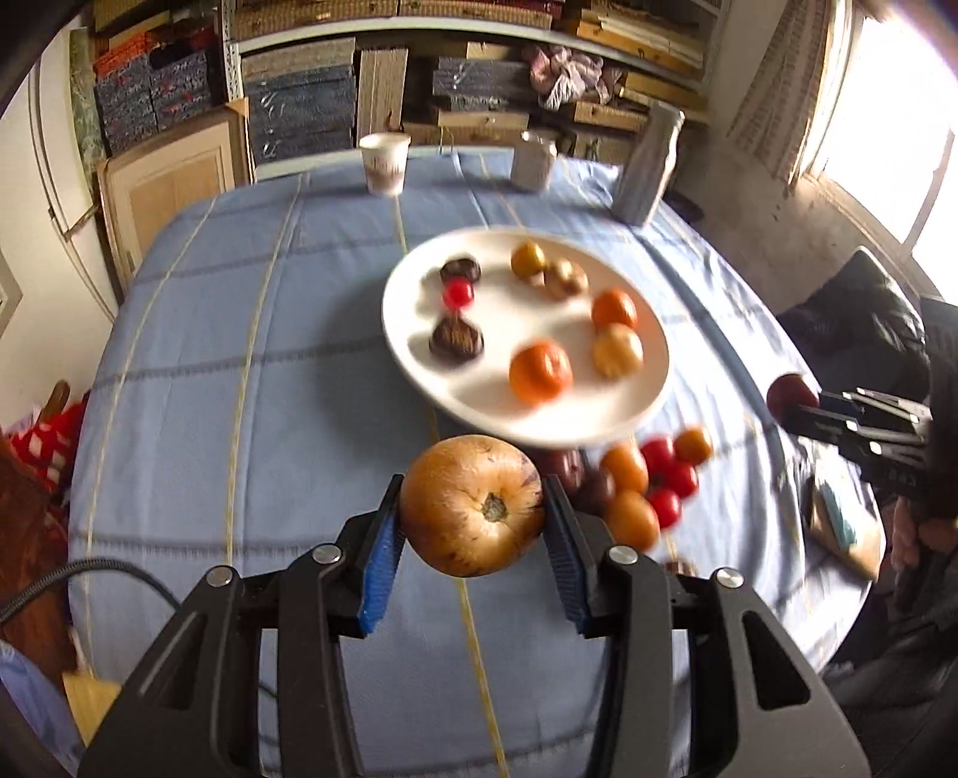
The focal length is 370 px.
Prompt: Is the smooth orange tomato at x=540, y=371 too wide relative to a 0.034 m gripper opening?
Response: Yes.

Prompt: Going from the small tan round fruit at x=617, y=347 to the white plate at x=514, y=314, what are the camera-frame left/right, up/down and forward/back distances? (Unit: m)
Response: Left: 0.079 m / up: 0.036 m / forward: 0.054 m.

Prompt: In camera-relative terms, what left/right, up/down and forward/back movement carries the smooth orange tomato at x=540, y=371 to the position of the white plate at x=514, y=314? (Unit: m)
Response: Left: 0.008 m / up: 0.059 m / forward: 0.087 m.

